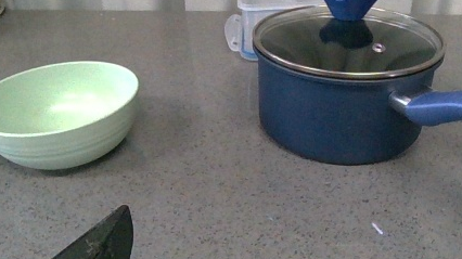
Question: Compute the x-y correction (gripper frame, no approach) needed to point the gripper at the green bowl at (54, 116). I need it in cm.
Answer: Shift 21.1 centimeters to the left and 13.2 centimeters down.

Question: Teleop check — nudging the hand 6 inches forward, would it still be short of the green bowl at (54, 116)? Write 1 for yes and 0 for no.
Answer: 1

